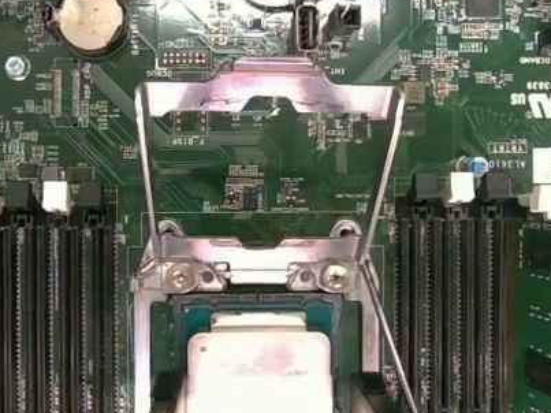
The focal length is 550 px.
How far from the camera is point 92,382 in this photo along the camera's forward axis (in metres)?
0.165

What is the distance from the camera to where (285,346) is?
0.162 meters

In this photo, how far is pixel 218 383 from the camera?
160 millimetres

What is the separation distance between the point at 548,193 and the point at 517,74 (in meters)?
0.043

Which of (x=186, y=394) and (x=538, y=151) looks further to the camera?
(x=538, y=151)

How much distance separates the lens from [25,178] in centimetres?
16.2

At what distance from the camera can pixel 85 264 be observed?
0.533 ft

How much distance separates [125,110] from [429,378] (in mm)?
126

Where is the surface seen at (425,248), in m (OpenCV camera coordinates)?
(0.046, 0.013, 0.171)

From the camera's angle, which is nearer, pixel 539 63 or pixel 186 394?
pixel 186 394

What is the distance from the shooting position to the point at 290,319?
0.539 feet

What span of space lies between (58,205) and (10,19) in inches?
2.50

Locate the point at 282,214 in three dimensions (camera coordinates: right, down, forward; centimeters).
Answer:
(0.2, 0.2, 17.0)

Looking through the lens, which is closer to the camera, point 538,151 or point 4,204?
point 4,204

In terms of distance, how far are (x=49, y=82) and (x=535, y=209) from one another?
0.148 meters

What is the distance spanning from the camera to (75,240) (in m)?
0.161

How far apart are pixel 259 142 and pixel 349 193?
3.2 cm

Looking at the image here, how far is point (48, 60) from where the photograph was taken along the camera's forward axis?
162 mm

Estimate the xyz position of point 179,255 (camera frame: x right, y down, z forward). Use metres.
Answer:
(-0.029, 0.015, 0.164)

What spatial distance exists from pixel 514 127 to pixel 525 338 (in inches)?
2.54

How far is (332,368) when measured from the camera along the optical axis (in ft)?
0.544
